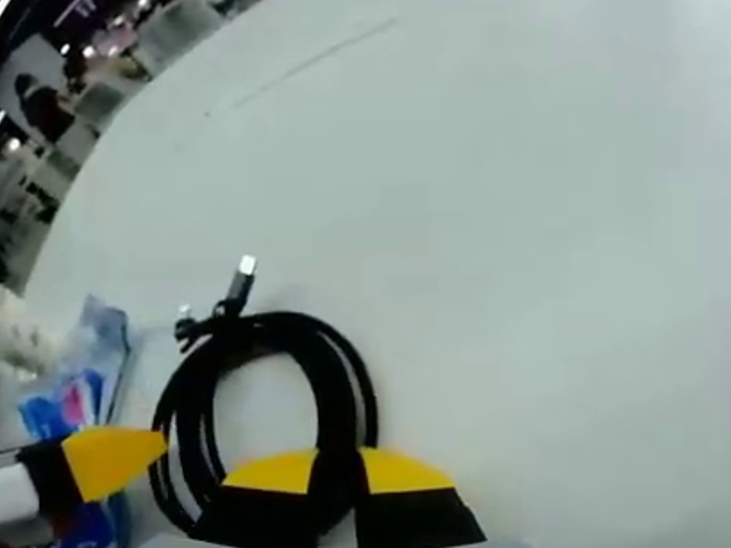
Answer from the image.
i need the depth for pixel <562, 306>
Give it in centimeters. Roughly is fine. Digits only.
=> 13
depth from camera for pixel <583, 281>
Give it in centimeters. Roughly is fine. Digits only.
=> 13
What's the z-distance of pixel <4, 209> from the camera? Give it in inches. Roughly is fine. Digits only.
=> 110
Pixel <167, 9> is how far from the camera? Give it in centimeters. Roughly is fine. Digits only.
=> 159
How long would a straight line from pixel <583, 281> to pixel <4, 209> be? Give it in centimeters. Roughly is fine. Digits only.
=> 496
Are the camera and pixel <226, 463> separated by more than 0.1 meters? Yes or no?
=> Yes
